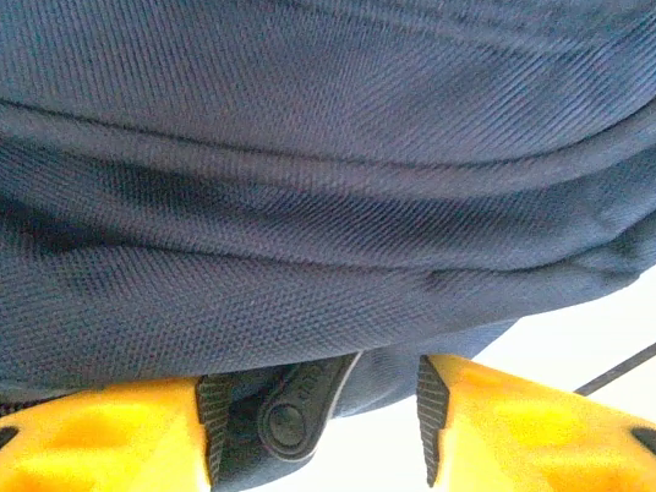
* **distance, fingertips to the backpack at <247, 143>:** 50 mm
